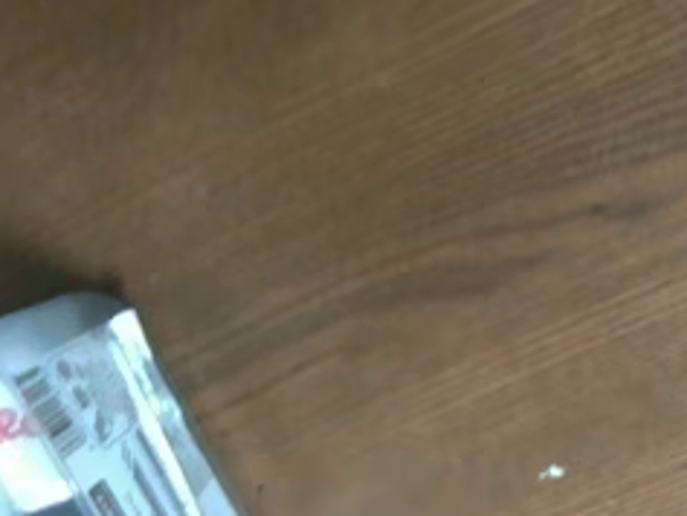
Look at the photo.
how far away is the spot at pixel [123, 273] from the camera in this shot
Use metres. 0.30 metres
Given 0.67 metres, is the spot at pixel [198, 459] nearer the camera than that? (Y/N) Y
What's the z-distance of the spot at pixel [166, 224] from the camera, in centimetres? 30 centimetres
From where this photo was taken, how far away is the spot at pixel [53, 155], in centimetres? 30 centimetres
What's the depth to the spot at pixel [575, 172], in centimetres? 26 centimetres
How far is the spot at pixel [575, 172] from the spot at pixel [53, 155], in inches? 6 inches
